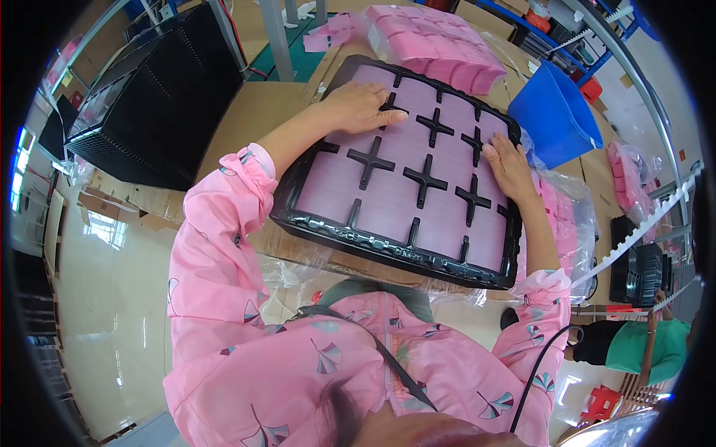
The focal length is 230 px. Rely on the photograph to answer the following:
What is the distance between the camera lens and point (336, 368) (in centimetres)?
21.7

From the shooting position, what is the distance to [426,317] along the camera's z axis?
544mm

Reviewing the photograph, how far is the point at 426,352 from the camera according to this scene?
26.0 centimetres

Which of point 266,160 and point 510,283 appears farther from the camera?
point 510,283

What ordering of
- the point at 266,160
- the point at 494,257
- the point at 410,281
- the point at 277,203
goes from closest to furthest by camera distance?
the point at 266,160 < the point at 277,203 < the point at 494,257 < the point at 410,281

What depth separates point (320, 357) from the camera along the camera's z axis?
21.7cm

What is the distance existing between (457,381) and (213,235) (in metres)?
0.315

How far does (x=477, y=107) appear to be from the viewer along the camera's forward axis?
1.163ft

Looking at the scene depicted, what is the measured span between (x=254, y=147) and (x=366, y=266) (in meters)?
0.270

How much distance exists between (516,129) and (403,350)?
0.455 m

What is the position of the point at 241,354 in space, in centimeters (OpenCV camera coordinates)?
(-9.4, 10.2, 14.1)

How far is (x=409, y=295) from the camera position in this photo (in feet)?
1.842

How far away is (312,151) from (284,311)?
98.7cm

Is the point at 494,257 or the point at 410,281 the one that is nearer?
the point at 494,257

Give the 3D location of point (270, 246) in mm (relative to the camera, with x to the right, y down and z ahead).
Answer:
(-165, 38, 394)

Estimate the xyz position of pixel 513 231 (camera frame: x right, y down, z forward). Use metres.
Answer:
(0.242, 0.010, 0.306)

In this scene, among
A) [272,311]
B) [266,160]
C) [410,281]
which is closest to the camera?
[266,160]

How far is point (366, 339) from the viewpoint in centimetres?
27.0

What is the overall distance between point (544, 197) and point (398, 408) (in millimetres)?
594

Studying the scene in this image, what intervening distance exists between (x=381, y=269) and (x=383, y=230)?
0.132 m

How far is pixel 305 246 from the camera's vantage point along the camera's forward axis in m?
0.395

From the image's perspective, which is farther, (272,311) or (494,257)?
(272,311)

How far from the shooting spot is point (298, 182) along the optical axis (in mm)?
287
